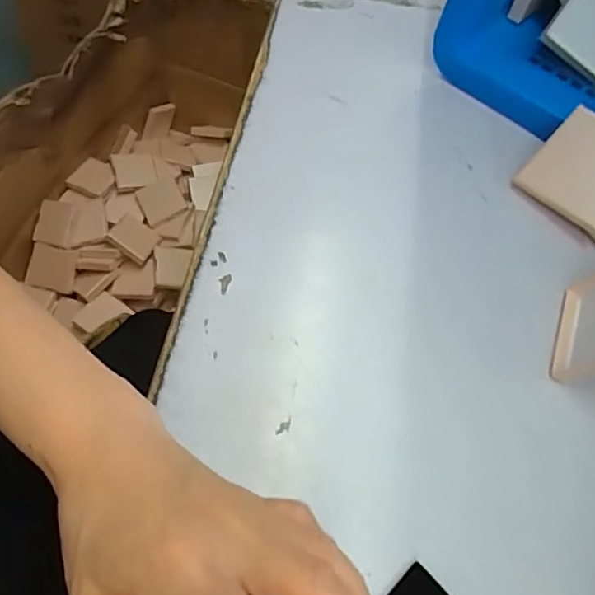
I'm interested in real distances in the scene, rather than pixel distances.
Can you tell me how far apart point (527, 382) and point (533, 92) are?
270 millimetres

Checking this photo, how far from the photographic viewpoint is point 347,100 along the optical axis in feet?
1.550

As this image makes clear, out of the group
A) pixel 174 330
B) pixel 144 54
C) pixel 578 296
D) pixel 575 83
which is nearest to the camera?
pixel 174 330

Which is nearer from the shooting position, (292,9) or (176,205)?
(292,9)

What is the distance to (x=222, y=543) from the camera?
18.6 centimetres

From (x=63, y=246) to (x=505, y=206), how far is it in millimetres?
791

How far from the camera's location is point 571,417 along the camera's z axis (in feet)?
1.269

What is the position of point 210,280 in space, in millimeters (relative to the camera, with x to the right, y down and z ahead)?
(-61, -12, 369)

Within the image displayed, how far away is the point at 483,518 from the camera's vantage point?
0.378 metres

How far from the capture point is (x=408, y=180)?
1.447 ft

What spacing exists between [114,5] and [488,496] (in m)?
0.922

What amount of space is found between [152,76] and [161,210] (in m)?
0.321

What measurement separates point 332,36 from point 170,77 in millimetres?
724

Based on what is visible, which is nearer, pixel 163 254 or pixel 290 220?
pixel 290 220

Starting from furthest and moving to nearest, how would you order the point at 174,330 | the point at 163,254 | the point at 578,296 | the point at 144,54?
the point at 144,54, the point at 163,254, the point at 578,296, the point at 174,330

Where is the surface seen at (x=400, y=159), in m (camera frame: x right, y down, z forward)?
(0.085, -0.115, 0.447)

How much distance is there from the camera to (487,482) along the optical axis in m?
0.388

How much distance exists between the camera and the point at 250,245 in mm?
388

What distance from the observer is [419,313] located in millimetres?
407

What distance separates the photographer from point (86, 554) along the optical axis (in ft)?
0.625

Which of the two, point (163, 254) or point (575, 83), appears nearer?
point (575, 83)

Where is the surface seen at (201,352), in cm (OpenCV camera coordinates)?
(-6.2, 3.5, 34.2)

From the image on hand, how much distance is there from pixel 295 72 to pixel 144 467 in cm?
38.8
